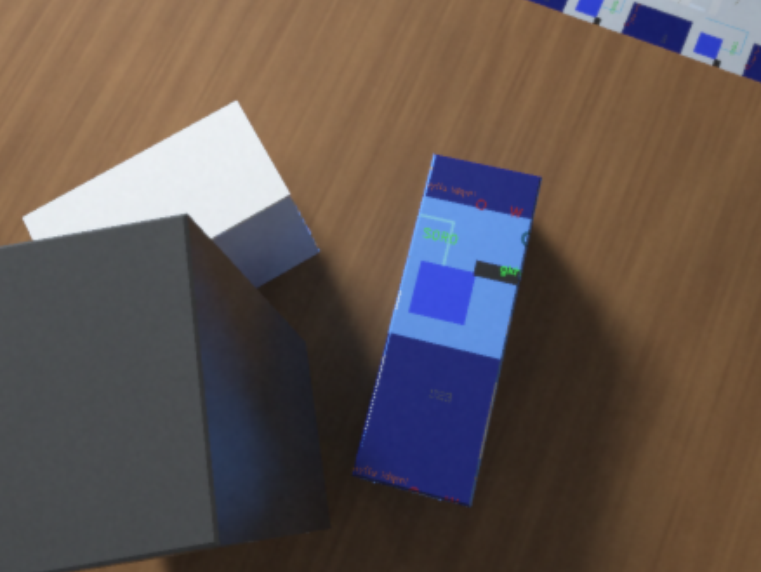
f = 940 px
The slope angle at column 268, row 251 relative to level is 90°.
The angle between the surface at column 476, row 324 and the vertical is 90°.
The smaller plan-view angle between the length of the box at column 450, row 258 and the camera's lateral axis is 76°.
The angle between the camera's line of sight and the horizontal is 76°.
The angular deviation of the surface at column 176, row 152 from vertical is 90°.
